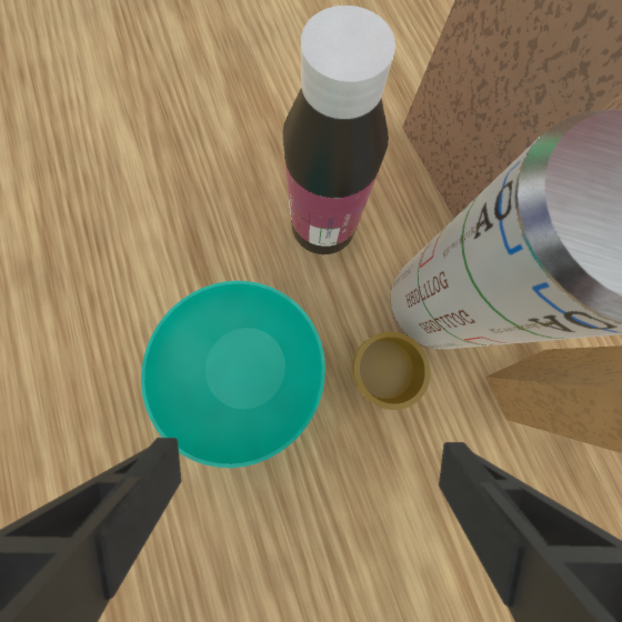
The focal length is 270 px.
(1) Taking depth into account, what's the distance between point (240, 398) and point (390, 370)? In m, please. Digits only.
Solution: 0.098
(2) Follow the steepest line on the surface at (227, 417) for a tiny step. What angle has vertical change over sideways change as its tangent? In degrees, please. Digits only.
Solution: 42
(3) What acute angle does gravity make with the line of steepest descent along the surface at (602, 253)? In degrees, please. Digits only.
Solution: 90
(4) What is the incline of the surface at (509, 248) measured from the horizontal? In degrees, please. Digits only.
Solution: 90
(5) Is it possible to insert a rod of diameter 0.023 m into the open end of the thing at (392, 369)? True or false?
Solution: true
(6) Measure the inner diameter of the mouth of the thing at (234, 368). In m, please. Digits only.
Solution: 0.096
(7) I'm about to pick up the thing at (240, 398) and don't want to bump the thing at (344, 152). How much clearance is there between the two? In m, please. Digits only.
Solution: 0.042
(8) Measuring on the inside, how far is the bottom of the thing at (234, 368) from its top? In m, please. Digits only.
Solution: 0.029
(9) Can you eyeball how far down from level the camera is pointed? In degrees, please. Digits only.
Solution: 79
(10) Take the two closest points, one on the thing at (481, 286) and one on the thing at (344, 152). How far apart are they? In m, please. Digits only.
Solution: 0.041
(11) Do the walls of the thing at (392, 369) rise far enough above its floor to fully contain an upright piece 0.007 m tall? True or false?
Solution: true
